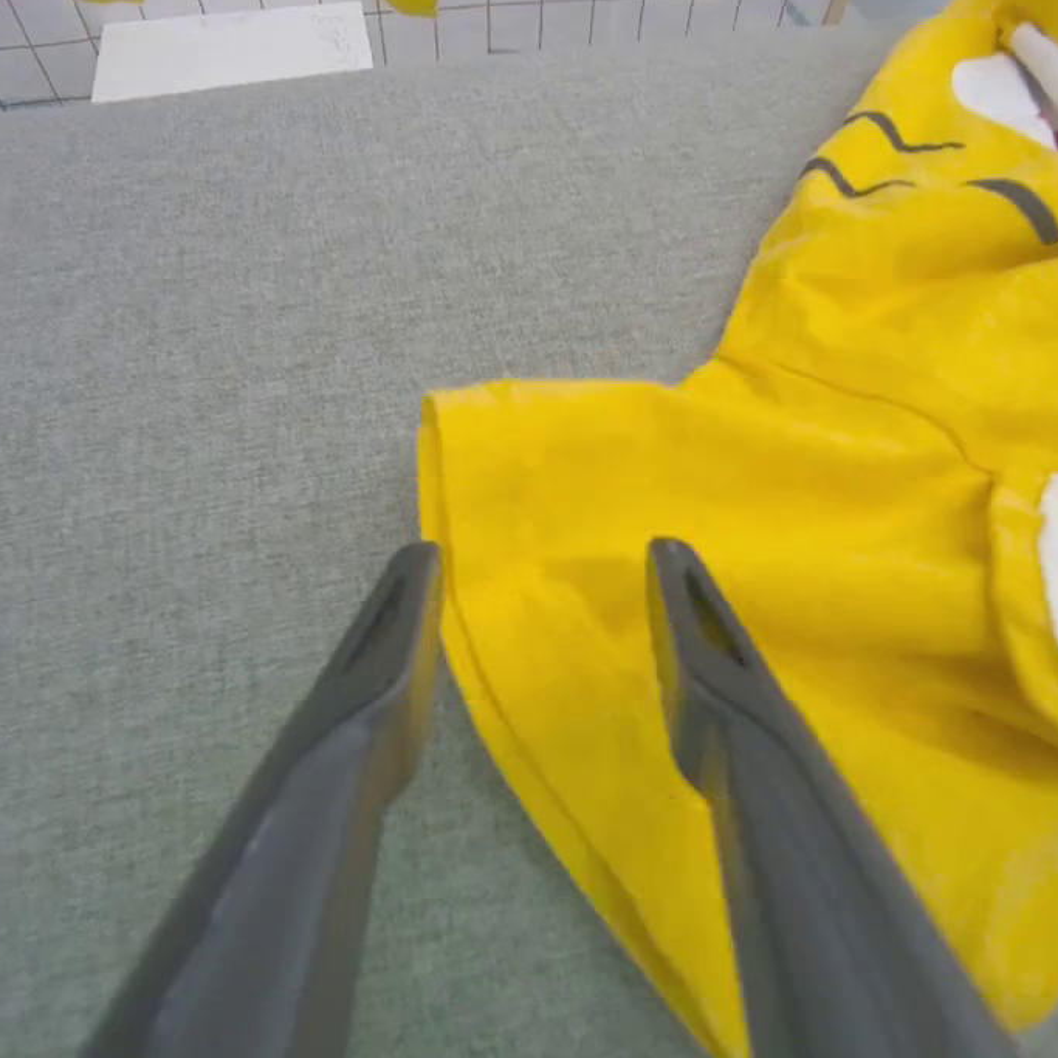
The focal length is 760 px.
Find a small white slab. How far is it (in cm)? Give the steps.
Position in the image: (186, 53)
Edges: (96, 64), (364, 30)
Size in pixels = √((364 - 96)² + (64 - 30)²) = 270 px
Actual size ≈ 22.0 cm
Distance from the camera = focal length · actual size / size in pixels = 760 · 22.0 / 270 = 61.9 cm
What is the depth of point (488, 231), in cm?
18.0
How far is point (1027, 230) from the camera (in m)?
0.171
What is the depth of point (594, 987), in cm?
10.4
